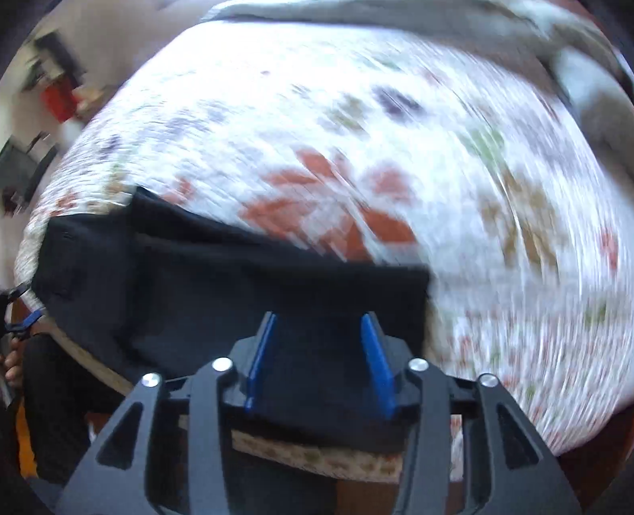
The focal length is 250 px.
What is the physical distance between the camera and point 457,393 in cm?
6.3

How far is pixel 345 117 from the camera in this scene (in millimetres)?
277

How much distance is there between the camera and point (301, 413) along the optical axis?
0.158m

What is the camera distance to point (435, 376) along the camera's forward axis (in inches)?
2.69

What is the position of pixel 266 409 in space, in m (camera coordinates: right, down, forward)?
(-0.039, 0.117, 0.161)

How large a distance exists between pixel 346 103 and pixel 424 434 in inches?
13.99

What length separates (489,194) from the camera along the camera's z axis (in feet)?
0.673

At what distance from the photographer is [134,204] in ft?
0.780

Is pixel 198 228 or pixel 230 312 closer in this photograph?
pixel 230 312

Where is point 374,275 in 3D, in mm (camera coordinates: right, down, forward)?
(45, 14, 191)

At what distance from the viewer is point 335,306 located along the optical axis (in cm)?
18.5

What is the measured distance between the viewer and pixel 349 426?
0.151 metres

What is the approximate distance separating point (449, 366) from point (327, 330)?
0.105m

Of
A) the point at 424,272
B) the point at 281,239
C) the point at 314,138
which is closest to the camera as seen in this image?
the point at 424,272

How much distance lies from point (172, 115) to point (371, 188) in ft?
1.410

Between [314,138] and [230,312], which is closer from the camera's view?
[230,312]

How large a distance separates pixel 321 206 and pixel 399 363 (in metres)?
0.173

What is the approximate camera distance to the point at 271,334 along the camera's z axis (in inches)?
4.05

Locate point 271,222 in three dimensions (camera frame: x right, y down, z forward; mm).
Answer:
(-43, -33, 230)

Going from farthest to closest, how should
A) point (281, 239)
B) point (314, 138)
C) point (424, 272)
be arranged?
point (314, 138) → point (281, 239) → point (424, 272)

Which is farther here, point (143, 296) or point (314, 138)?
point (314, 138)

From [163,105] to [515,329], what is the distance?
2.427 feet

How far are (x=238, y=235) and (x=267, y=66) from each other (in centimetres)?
43.7
